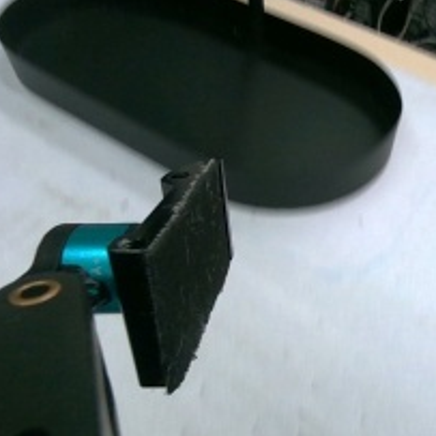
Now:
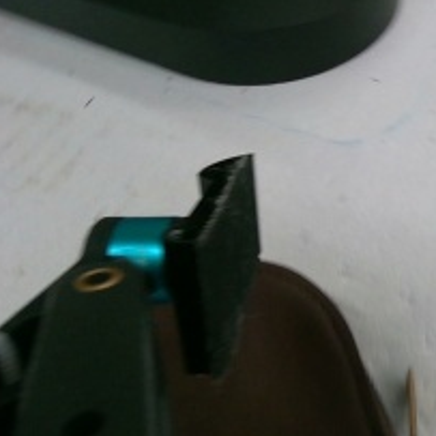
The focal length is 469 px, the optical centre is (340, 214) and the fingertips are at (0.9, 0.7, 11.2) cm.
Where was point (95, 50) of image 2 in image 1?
[135, 158]
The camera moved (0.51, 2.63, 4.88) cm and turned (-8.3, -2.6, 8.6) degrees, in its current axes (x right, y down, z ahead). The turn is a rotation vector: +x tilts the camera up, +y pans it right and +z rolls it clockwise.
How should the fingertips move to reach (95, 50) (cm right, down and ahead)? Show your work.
In image 1: (135, 158)
Lens distortion: small
Corrected for the turn = (135, 158) rotated by (8.3, 2.6, -8.6) degrees = (144, 120)
Parallax in y = 120 − 50 = 70 px
Pixels from centre = 120 − 214 = -94 px
Depth = (focal length × move down − pixels from centre × move ahead) ÷ parallax = (469 × 2.63 − (-94) × 4.88) ÷ 70 = (1233.47 − (-458.72)) ÷ 70 = 1692.19 ÷ 70 = 24.2 cm
Right of the camera = (x − centre x) × depth ÷ focal length = (95 − 340) × 24.2 ÷ 469 = -12.6 cm
Down from the camera = (y − centre y) × depth ÷ focal length = (50 − 214) × 24.2 ÷ 469 = -8.5 cm
From the fingertips = (right, down, depth) − fingertips = (-12.6, -8.5, 24.2) − (0.9, 0.7, 11.2) = (-13.5, -9.2, 13.0) cm
Between the fingers? no
